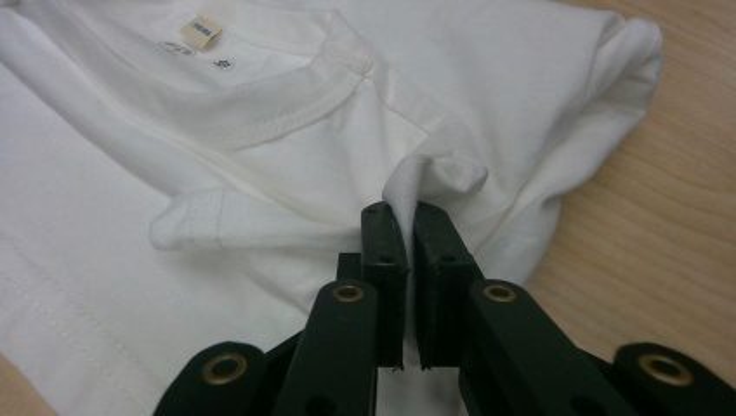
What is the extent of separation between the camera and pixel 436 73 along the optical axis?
0.145 meters

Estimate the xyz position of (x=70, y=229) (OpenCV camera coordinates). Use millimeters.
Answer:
(-96, 7, 121)

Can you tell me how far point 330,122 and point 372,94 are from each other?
0.021m

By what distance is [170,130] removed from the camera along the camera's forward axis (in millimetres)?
132

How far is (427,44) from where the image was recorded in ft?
0.505

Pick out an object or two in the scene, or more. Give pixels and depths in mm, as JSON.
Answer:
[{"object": "folded sleeve", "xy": [608, 59], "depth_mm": 128}]

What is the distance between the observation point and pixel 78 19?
0.161 meters

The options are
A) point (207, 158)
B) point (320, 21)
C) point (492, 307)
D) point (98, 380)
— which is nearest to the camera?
point (492, 307)

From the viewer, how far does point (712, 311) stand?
0.110 meters

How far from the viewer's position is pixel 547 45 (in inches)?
5.49

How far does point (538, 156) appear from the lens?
0.115 metres

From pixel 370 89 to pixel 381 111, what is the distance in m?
0.012

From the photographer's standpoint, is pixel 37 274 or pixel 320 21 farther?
pixel 320 21

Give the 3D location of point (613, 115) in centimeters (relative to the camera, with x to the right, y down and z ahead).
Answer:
(8.6, -3.2, 13.0)

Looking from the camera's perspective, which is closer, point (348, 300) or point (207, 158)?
point (348, 300)

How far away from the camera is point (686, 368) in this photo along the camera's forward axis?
54mm

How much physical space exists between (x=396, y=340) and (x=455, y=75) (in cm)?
10.5

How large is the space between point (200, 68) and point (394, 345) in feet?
0.431
